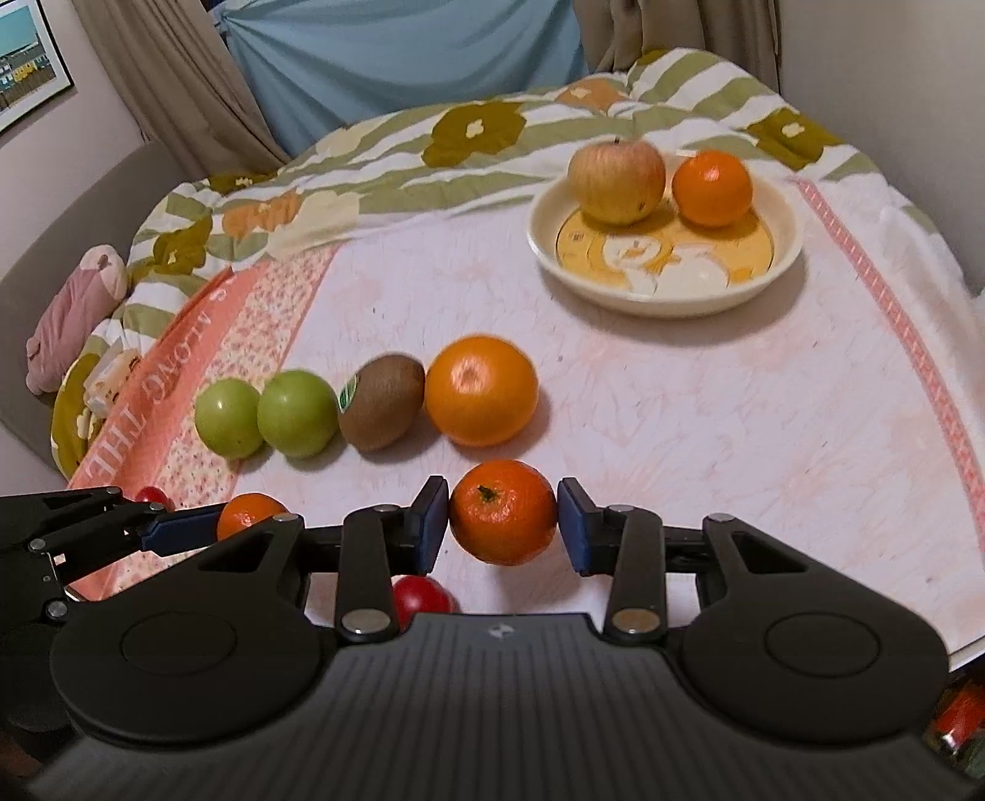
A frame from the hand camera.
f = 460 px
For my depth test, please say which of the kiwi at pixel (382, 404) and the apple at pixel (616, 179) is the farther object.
apple

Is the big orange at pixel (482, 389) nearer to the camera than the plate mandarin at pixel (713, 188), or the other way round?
big orange

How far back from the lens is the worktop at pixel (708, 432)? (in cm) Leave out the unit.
21.4

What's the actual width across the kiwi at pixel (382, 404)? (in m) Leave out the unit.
0.043

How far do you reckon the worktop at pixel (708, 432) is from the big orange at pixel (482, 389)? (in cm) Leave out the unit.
11.6

